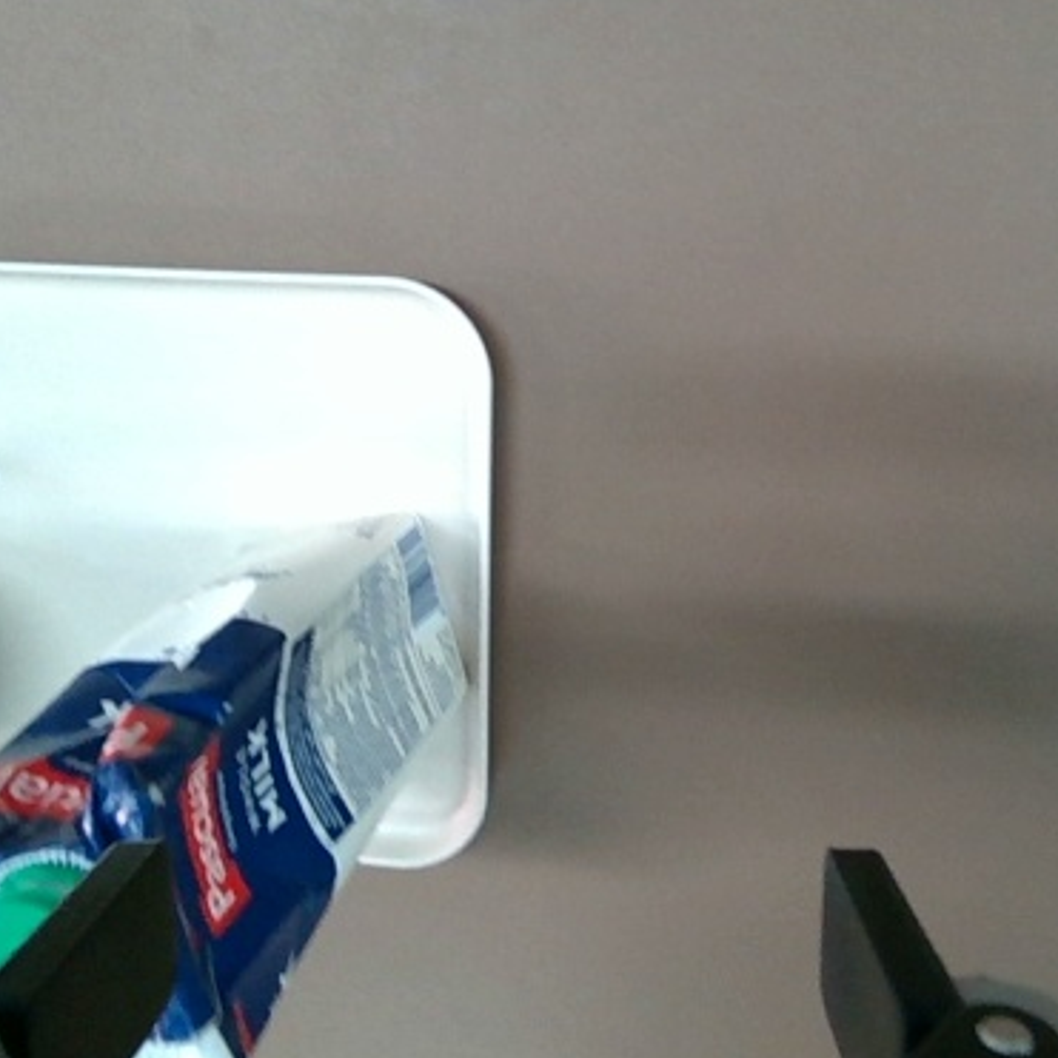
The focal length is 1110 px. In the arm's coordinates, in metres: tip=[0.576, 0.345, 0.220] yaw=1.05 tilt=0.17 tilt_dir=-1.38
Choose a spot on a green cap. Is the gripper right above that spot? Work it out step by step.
Green cap: pixel (27, 896)
Where the gripper would land: (630, 500)
Offset right in the image ~ -0.103 m
Offset up in the image ~ -0.033 m
Image right, in the arm's axes = (cos(yaw), sin(yaw)) = (cos(1.05), sin(1.05)) = (0.498, 0.867)
Image up, in the arm's axes = (-sin(yaw), cos(yaw)) = (-0.867, 0.498)
Move = offset right * image right + offset up * image up = -0.103 * (0.498, 0.867) + (-0.033) * (-0.867, 0.498) = (-0.023, -0.106) m
New position = tip + move = (0.576, 0.345) + (-0.023, -0.106) = (0.553, 0.239) m
Distance to move = sqrt((-0.023)**2 + (-0.106)**2) = 0.108 m
Lined up (within 0.02 m)? 0.108 >= 0.02, so no
